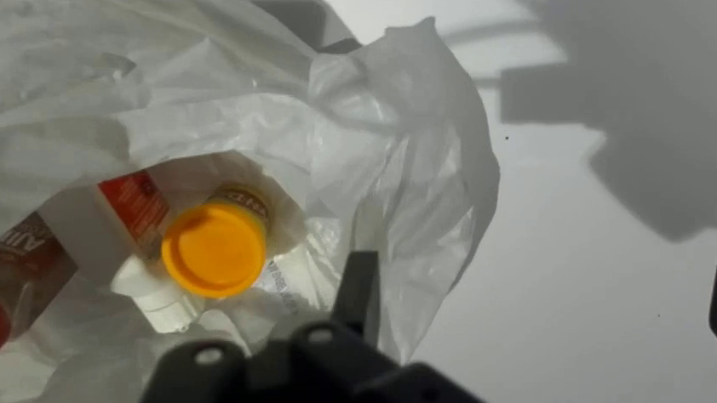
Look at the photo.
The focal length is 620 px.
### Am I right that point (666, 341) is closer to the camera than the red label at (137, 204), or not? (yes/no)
No

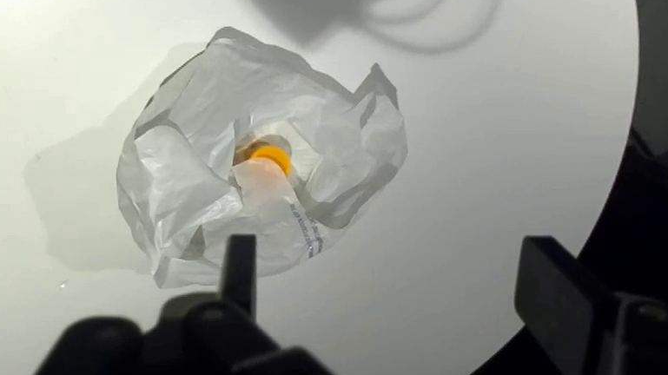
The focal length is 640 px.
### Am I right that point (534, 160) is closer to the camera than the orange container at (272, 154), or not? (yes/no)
No

